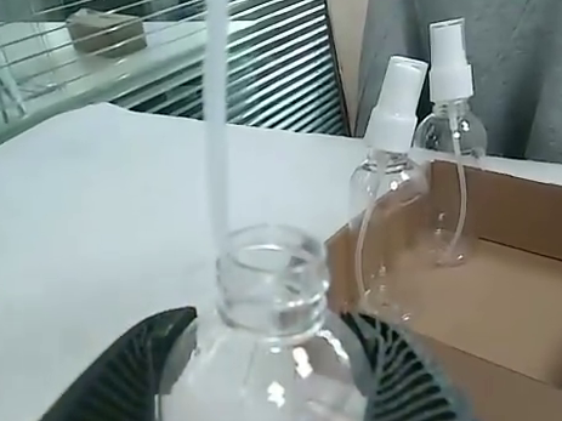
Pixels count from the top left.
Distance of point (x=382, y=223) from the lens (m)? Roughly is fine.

0.35 m.

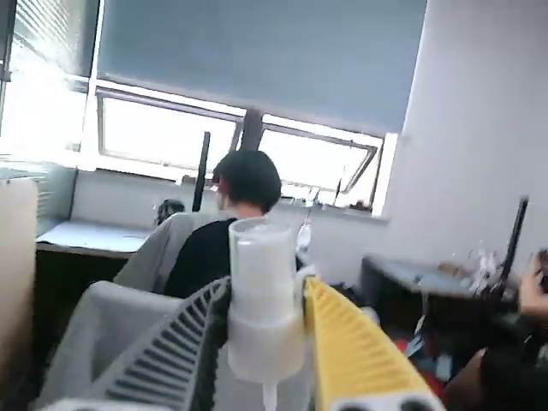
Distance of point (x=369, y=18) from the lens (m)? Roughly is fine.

1.78 m.

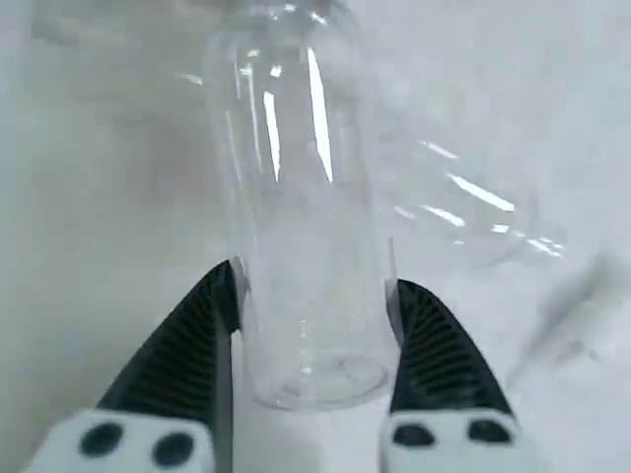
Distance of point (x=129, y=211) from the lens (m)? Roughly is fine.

0.21 m.

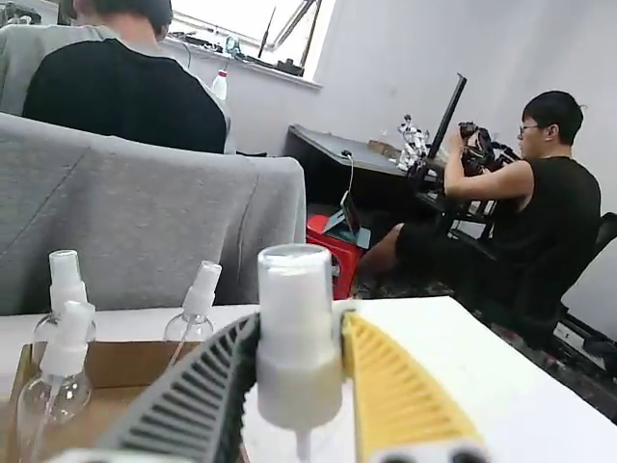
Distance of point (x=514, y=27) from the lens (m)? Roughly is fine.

3.02 m.

